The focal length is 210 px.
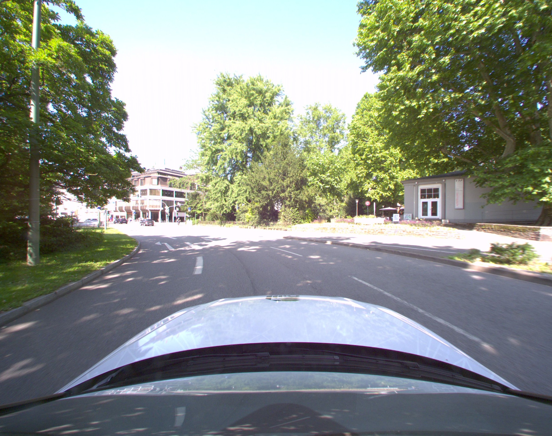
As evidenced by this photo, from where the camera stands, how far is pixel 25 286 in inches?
170

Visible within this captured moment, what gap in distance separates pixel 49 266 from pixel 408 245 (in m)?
13.1

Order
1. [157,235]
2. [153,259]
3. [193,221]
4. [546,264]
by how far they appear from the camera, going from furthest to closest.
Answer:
[193,221]
[157,235]
[153,259]
[546,264]

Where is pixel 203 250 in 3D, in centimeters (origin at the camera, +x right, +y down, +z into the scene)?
(-362, 160, 983)

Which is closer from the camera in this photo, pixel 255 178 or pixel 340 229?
pixel 340 229

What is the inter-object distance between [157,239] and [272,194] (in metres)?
11.9

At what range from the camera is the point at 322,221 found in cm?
2241

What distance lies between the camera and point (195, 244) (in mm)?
12531

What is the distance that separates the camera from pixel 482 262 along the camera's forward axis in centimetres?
574

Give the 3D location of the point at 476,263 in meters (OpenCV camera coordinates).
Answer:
(5.42, 1.27, 5.69)

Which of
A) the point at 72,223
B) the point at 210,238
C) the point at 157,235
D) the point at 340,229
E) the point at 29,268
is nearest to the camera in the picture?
the point at 29,268

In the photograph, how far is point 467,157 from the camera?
19741 millimetres

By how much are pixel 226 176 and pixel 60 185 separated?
24252 millimetres

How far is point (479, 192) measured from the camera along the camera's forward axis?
68.1 feet

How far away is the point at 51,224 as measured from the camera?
7732 mm

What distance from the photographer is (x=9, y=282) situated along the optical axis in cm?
463

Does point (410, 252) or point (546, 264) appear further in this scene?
point (410, 252)

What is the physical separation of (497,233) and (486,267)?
12.7 metres

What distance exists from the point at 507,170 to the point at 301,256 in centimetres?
2049

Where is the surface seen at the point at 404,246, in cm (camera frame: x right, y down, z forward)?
(559, 131, 929)

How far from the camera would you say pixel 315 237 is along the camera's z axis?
1462 centimetres

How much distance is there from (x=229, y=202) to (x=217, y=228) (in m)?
4.29

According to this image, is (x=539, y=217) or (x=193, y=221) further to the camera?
(x=193, y=221)
